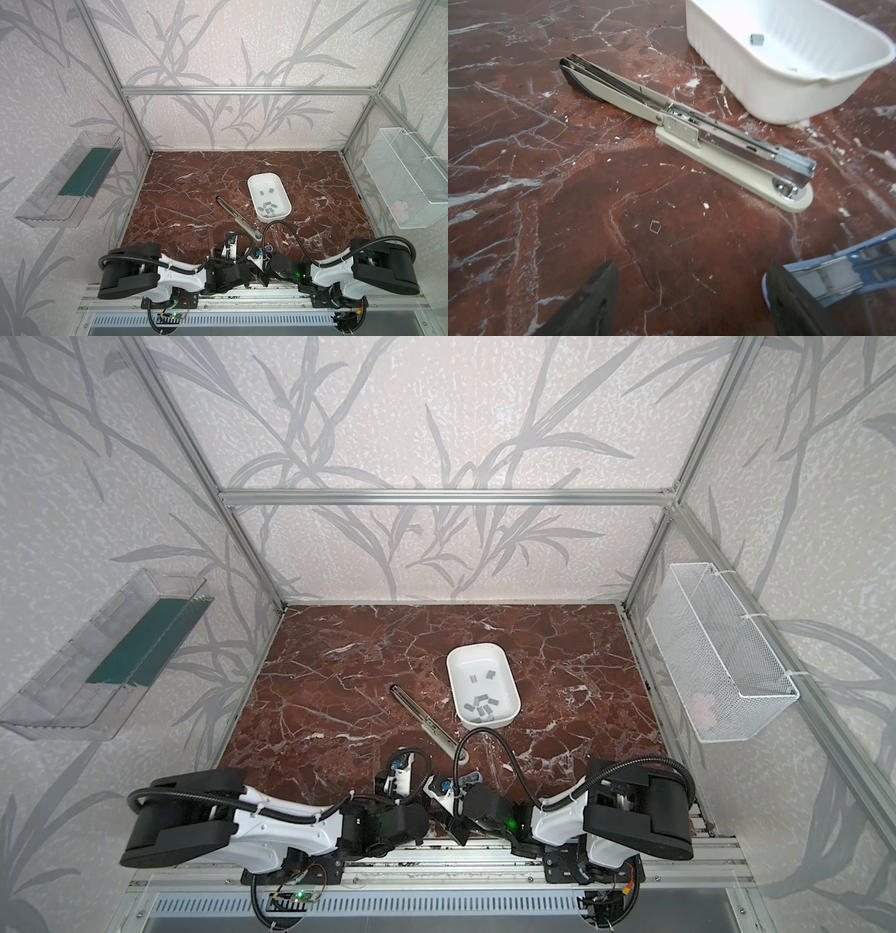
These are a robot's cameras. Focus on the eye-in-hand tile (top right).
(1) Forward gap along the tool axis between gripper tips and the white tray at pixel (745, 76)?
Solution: 15.1 centimetres
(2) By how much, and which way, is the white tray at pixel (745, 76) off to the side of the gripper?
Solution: Right by 5.8 centimetres
